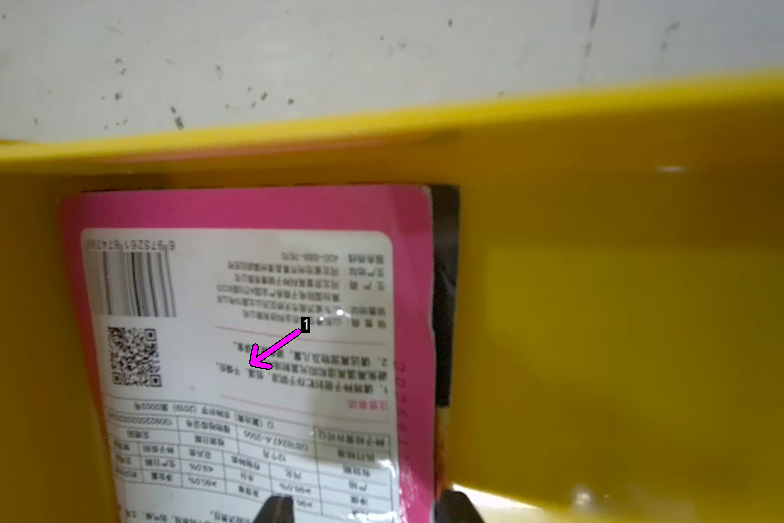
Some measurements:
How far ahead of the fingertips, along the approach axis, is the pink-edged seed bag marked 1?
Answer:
2.6 centimeters
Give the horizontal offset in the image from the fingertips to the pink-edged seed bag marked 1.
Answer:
left by 2.9 centimeters
